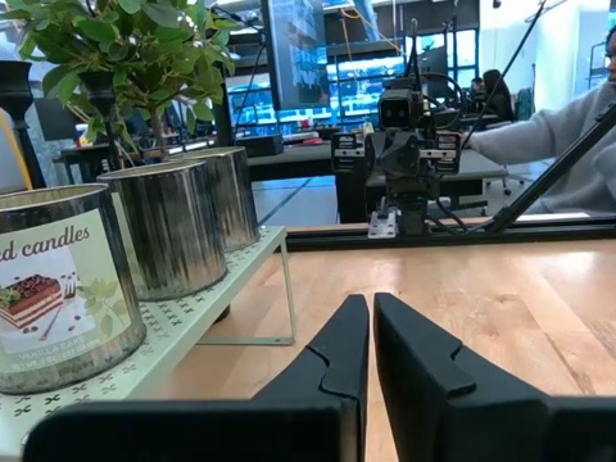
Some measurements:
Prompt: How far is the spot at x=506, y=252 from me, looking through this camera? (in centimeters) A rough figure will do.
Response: approx. 67 cm

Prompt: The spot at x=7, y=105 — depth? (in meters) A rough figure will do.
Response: approx. 0.29 m

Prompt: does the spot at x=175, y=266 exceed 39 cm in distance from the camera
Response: no

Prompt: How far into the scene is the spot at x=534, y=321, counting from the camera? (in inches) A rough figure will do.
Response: approx. 18 in

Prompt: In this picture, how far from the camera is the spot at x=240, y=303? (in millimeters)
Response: approx. 600 mm

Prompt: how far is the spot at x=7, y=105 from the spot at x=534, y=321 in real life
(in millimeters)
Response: approx. 528 mm

